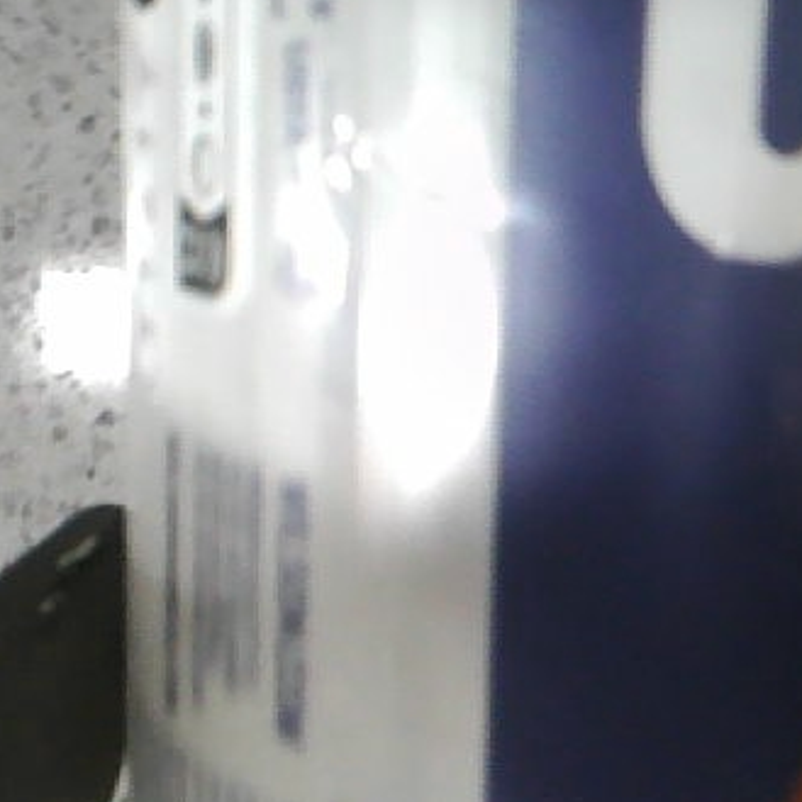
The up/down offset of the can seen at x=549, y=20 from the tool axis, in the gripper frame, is 60 millimetres up.
